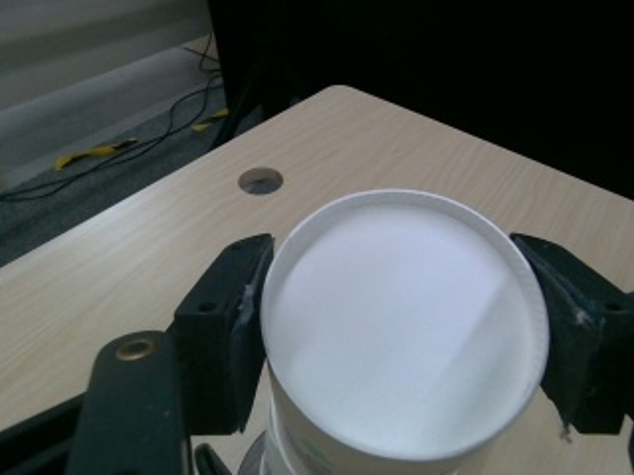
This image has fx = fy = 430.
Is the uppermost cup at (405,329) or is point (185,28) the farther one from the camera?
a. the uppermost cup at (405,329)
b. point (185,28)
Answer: b
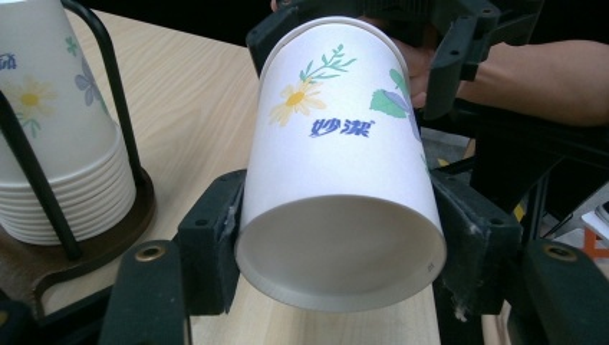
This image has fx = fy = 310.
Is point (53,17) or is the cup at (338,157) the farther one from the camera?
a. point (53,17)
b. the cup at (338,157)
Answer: a
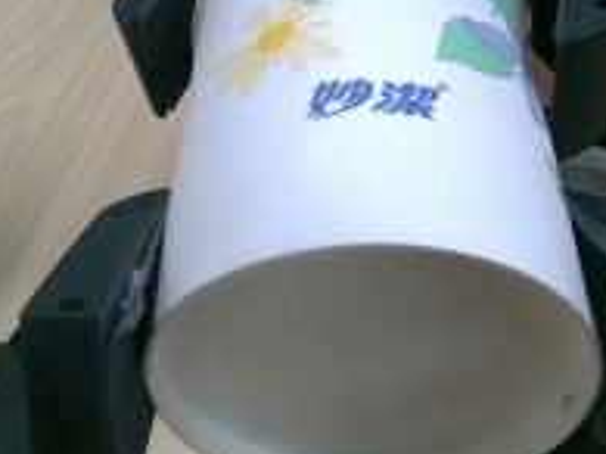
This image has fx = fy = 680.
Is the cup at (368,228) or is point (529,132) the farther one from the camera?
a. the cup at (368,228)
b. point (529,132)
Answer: b
